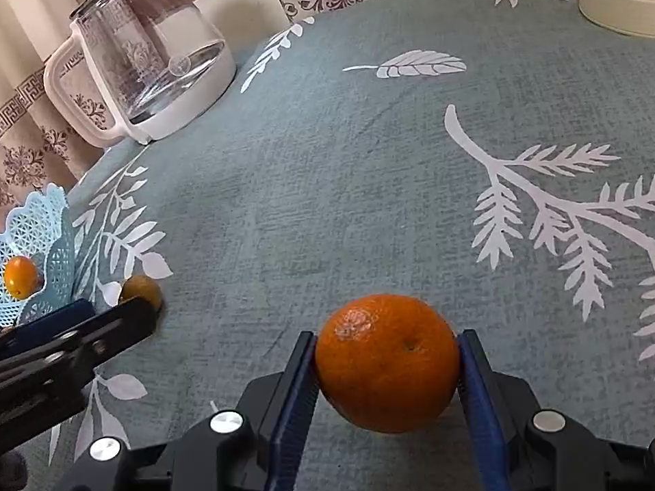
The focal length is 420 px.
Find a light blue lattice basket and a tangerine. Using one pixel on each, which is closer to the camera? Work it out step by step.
Light blue lattice basket: pixel (40, 229), depth ≈ 30.2 cm
Tangerine: pixel (385, 352), depth ≈ 10.1 cm
Compare the depths: 10.1 < 30.2
Closer: tangerine
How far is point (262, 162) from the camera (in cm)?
26.4
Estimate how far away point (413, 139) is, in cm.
22.1
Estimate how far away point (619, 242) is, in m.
0.139
